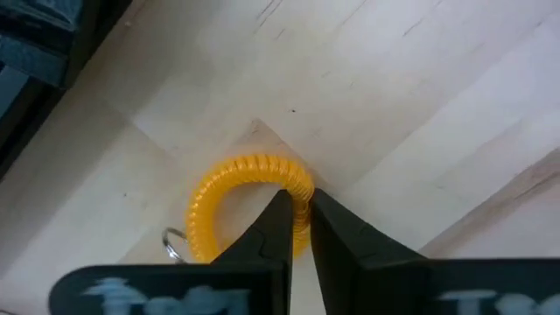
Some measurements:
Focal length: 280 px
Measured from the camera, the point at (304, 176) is 0.10 m away.
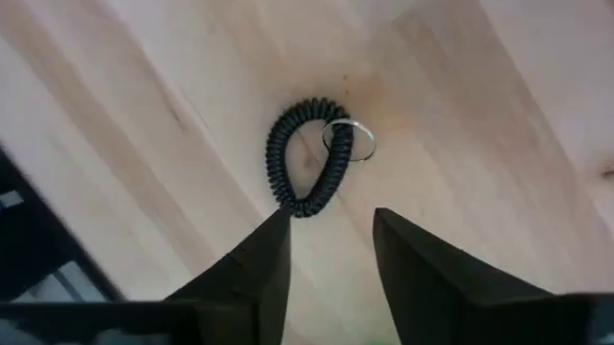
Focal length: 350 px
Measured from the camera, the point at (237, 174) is 0.18 m away.
